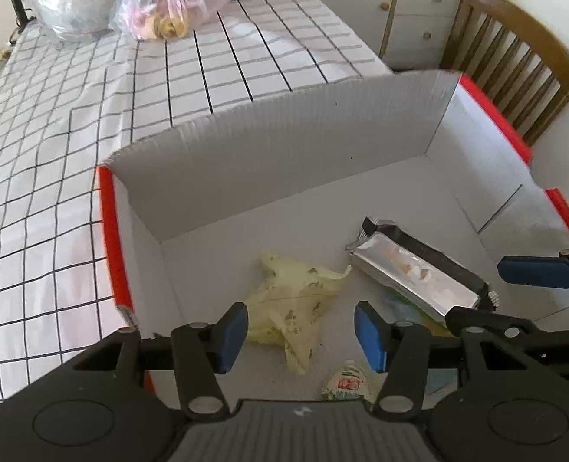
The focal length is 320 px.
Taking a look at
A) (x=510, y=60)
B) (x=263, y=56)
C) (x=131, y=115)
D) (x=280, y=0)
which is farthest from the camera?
(x=510, y=60)

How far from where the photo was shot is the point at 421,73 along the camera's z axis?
8.21 inches

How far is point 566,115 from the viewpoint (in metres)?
0.568

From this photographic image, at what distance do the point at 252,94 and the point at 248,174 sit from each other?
161mm

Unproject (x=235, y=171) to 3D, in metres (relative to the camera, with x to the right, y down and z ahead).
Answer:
(-0.035, -0.043, 0.231)

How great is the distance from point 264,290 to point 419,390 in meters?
0.155

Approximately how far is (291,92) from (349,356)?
7.39 inches

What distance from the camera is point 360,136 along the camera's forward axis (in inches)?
9.83

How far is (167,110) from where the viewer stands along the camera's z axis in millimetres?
345

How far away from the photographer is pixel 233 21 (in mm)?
439

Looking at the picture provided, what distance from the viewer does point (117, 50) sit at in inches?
16.47

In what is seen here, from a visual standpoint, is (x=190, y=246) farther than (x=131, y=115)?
No

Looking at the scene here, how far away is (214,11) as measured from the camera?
407 mm

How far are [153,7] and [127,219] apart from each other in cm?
39.9

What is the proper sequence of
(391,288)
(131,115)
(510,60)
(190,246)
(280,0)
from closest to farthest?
(391,288) < (190,246) < (131,115) < (280,0) < (510,60)

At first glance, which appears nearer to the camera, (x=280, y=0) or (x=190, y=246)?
(x=190, y=246)

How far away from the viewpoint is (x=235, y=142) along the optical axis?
8.20 inches

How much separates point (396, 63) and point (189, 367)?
1031mm

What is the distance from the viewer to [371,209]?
28.0 cm

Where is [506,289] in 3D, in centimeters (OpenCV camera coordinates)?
(20.0, 5.3, 24.1)

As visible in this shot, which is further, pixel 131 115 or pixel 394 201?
pixel 131 115

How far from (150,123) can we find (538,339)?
0.387m

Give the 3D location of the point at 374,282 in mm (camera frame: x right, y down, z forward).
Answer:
(71, 41, 248)
